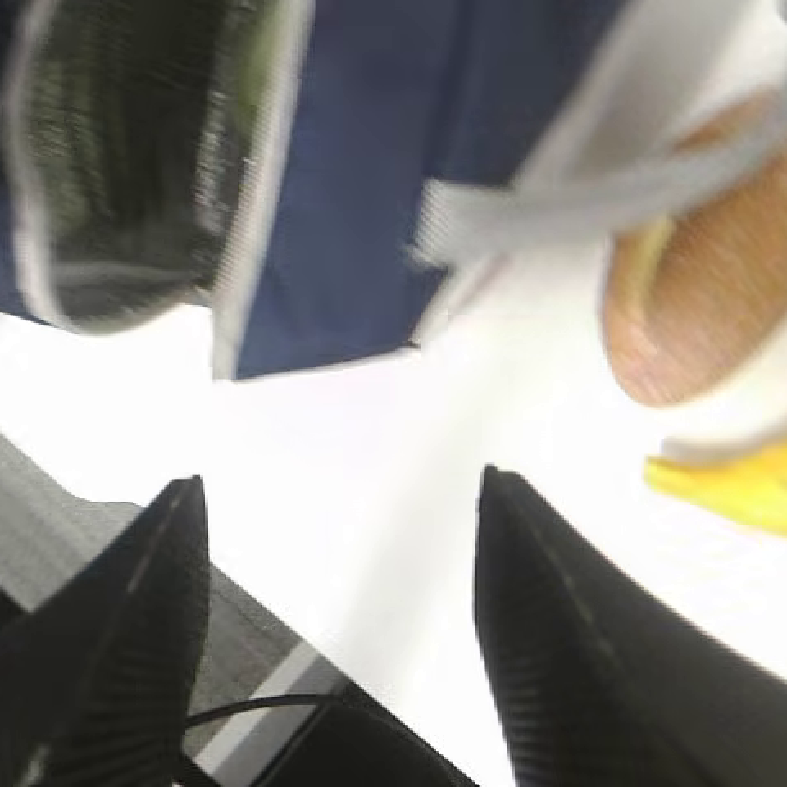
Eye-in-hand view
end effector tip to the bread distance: 0.18 m
